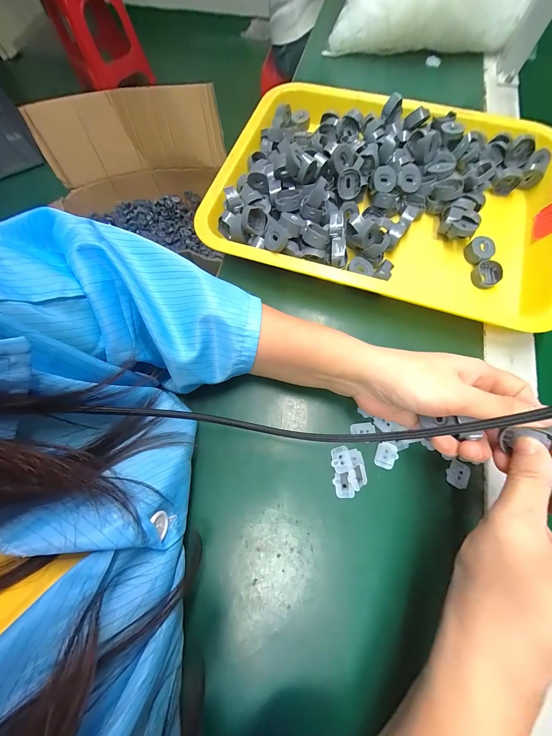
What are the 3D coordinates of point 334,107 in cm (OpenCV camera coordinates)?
(8.0, -35.2, 34.7)

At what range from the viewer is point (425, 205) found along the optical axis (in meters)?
0.307

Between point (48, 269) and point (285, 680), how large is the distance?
1.073ft

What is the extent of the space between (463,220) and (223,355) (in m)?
0.297

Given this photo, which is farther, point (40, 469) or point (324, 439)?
point (324, 439)

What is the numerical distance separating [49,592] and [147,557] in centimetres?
5.0

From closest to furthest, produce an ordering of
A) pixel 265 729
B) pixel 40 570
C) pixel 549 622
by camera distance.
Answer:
1. pixel 549 622
2. pixel 40 570
3. pixel 265 729

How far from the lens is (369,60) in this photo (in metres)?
0.436

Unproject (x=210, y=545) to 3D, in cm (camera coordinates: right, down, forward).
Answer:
(-5.4, 14.7, 21.3)

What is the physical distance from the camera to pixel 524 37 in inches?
14.53

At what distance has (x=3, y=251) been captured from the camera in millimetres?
153

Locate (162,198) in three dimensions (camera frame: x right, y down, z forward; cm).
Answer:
(-44.5, -66.4, 100.5)

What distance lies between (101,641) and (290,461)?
164 millimetres

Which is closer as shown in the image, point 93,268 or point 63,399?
point 63,399

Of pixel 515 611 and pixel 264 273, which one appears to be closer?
pixel 515 611

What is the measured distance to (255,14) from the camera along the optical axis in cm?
155.5

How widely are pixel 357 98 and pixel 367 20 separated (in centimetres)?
17.8

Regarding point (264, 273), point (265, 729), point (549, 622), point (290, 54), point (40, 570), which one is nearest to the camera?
point (549, 622)

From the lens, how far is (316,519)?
0.743 ft

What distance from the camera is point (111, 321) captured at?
181 millimetres

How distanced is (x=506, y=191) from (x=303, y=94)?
0.965 feet

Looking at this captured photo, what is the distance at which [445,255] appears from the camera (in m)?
0.294

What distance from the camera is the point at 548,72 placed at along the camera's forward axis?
423 mm
